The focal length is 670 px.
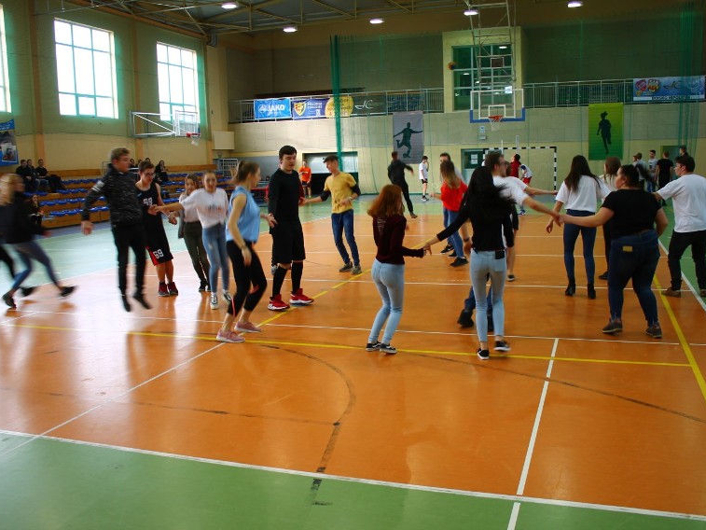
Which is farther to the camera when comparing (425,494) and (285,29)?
(285,29)

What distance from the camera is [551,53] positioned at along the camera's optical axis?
3480 centimetres

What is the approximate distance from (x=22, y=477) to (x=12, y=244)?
236 inches

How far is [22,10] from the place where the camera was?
2492cm

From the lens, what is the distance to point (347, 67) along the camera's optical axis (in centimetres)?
3466

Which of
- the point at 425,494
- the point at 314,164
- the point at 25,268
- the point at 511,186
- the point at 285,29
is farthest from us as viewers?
the point at 314,164

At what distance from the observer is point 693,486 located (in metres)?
3.95

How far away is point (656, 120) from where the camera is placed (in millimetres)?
30905

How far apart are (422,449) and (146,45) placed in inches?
1207

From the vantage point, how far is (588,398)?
5428 mm

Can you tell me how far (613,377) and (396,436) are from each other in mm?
2280

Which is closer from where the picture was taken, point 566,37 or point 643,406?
point 643,406

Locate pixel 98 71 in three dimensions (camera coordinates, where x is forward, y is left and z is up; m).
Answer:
(28.64, 10.90, 8.28)

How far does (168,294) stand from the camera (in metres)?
10.2

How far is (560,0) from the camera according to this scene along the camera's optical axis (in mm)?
33797

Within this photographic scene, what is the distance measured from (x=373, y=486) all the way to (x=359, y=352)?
289 centimetres

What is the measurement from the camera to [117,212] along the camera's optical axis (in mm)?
8516

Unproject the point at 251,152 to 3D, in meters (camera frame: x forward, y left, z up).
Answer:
(37.58, 5.70, 6.29)

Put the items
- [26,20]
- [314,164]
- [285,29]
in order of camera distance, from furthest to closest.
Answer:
[314,164] → [285,29] → [26,20]

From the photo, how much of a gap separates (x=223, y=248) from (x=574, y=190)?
4.77 metres

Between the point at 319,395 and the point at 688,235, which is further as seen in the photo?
the point at 688,235

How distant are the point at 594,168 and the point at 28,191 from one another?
80.2 ft

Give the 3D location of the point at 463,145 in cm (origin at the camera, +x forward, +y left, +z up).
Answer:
(3367, -554, 599)
